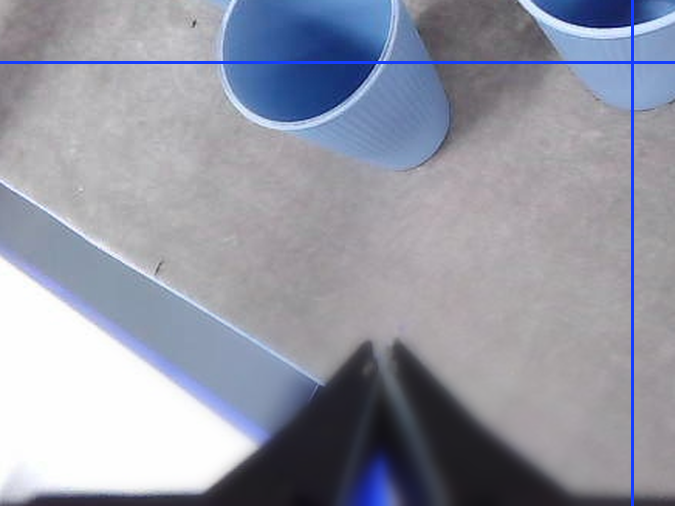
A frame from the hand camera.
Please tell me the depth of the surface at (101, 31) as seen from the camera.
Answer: 489 millimetres, roughly.
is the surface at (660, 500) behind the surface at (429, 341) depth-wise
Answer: Nope.
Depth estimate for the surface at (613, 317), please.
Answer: 309 millimetres, roughly.
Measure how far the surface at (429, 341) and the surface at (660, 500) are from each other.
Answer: approx 289 millimetres
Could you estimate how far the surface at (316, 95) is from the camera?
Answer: Approximately 340 millimetres.
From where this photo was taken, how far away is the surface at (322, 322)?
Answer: About 374 millimetres.
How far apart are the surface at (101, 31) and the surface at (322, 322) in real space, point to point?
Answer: Estimated: 271 millimetres.
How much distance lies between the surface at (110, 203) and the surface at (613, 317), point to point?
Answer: Roughly 312 millimetres.
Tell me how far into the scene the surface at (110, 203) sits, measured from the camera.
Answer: Close to 456 millimetres.
